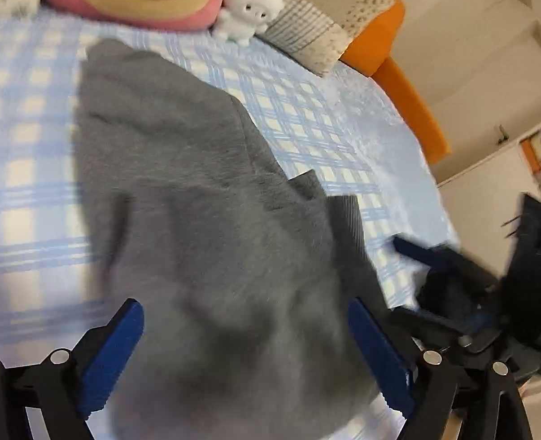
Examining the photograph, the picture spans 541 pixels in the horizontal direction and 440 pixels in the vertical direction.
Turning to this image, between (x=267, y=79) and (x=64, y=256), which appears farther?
(x=267, y=79)

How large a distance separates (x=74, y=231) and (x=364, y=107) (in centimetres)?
85.3

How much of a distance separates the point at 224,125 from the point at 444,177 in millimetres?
2442

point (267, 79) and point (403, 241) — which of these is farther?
point (267, 79)

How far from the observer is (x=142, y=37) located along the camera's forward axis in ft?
1.100

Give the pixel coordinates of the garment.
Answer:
[196, 239]

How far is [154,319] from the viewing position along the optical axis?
158 mm

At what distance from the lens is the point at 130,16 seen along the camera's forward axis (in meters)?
0.309

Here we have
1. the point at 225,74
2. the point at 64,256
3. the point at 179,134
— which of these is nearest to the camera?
the point at 64,256

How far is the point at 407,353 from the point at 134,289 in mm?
157

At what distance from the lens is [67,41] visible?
0.241m

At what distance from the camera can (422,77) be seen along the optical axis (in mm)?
1852

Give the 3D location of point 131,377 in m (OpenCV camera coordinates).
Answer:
(-0.084, 0.098, 0.135)

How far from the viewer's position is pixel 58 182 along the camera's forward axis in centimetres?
16.8

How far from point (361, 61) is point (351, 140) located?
53.0cm

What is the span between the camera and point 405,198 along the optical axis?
615 mm

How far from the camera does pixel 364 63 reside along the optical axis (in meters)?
0.888

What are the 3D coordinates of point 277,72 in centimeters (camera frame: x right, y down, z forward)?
(2.0, -31.3, 53.4)
